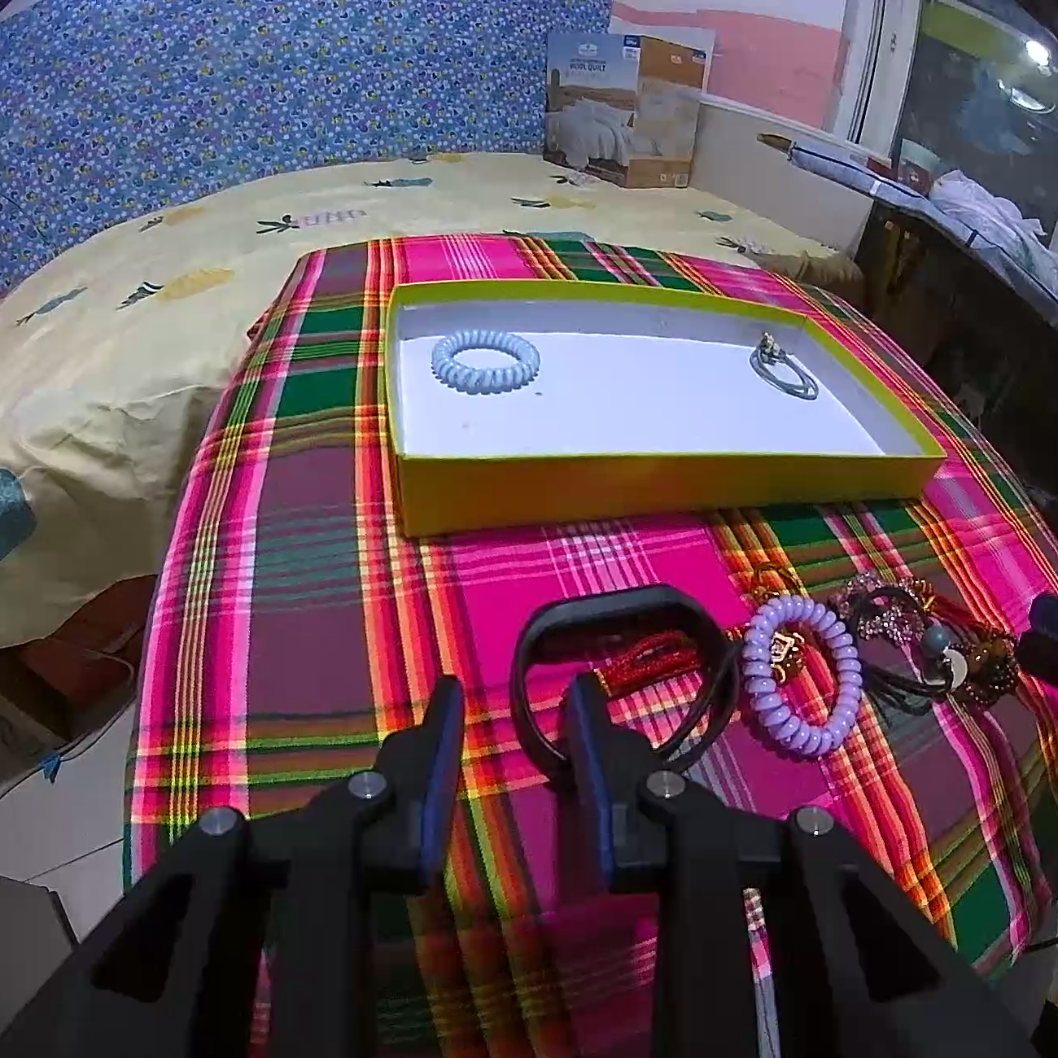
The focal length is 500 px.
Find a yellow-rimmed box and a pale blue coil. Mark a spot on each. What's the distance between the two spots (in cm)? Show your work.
Yellow-rimmed box: pixel (649, 409), depth ≈ 22.6 cm
Pale blue coil: pixel (468, 380), depth ≈ 21.7 cm
Gap across the image ≈ 8.6 cm
Depth gap = 22.6 - 21.7 = 0.9 cm
Distance = sqrt(gap across the image^2 + depth gap^2) = sqrt(8.6^2 + 0.9^2) = 8.6 cm
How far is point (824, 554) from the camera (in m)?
0.182
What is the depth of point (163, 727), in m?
0.112
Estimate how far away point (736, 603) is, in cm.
16.2
